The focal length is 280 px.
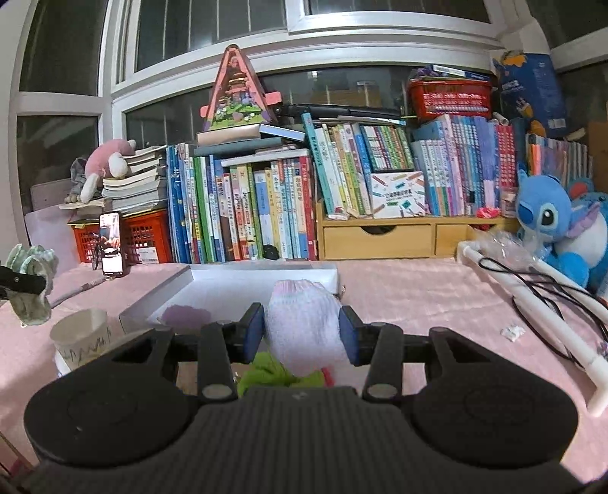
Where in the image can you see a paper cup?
(81, 336)

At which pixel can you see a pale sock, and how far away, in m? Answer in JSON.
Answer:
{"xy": [304, 323], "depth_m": 0.122}

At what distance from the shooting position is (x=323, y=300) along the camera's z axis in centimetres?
13.0

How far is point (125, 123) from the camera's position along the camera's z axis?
0.827 metres

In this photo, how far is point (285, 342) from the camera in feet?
0.398

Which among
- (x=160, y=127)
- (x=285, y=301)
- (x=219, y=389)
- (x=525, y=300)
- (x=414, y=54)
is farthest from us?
(x=160, y=127)

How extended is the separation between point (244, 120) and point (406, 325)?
1.904 ft

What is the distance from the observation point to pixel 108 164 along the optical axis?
611 mm

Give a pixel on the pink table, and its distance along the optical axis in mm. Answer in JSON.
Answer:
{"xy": [417, 289], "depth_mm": 434}

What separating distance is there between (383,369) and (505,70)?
0.761 meters

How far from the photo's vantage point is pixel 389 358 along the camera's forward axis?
0.072m

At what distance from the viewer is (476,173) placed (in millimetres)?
548

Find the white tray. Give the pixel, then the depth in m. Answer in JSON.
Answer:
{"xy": [243, 285], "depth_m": 0.503}

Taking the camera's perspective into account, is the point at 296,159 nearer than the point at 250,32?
Yes

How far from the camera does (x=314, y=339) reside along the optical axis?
0.121 metres

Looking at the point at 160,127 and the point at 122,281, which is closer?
the point at 122,281

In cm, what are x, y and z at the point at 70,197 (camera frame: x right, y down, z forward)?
(-69.0, -13.7, 62.7)

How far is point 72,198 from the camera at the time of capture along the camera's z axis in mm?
621

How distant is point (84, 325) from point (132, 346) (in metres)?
0.257

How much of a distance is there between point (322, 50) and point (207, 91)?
0.396 meters

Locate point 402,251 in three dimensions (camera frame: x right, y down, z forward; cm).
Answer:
(21.5, 1.8, 57.3)
